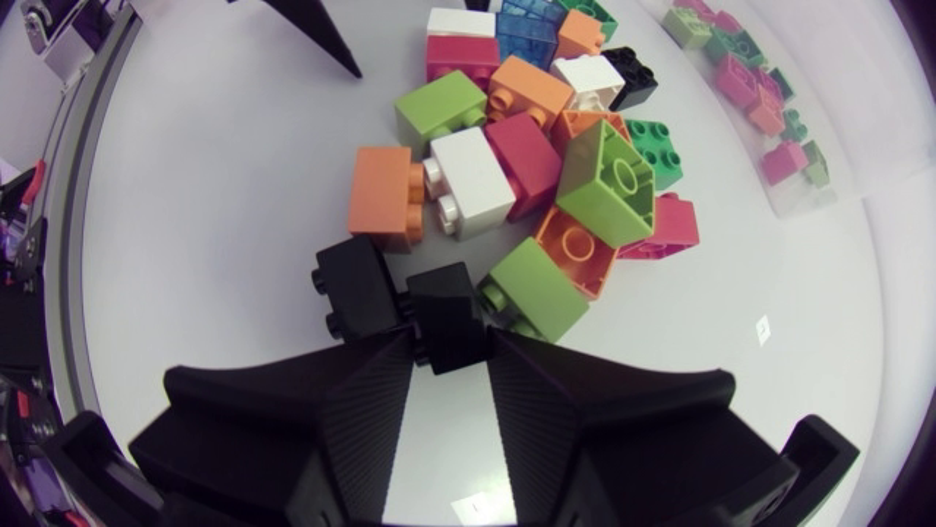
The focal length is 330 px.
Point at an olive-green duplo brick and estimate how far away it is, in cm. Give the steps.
Position in the image: (528, 290)
Edge pixels: (508, 319), (561, 271)
Size in the image = sqrt((561 - 508)^2 + (319 - 271)^2) = 72 px
Actual size: about 2.4 cm
Distance = focal length * actual size / size in the image = 330 * 2.4 / 72 = 11.0 cm
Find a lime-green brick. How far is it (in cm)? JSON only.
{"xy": [691, 31], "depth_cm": 16.6}
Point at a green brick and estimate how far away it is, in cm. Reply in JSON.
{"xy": [440, 109], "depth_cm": 11.7}
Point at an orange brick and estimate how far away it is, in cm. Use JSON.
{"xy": [385, 207], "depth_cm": 10.7}
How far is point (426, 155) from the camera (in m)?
0.131
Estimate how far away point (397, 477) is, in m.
0.112
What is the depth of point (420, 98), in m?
0.118
